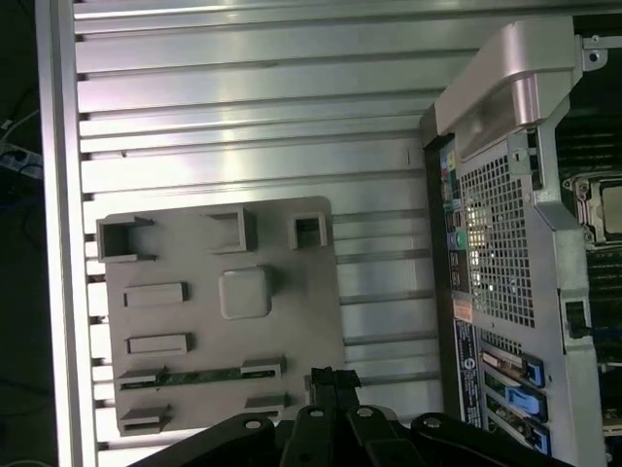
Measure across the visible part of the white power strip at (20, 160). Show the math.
Real size ≈ 7.1 cm
Edge pixels: (17, 171), (25, 149)
Size in pixels = √((25 - 17)² + (171 - 149)²) = 23 px
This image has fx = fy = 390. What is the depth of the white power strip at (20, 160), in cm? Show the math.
Distance from the camera = focal length · real size / size in pixels = 390 · 7.1 / 23 = 120.4 cm
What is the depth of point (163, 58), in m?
0.38
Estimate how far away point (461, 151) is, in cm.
31.5
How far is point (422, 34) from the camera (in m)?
0.38
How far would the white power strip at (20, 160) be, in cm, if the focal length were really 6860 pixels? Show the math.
Distance from the camera = focal length · real size / size in pixels = 6860 · 7.1 / 23 = 2117.7 cm
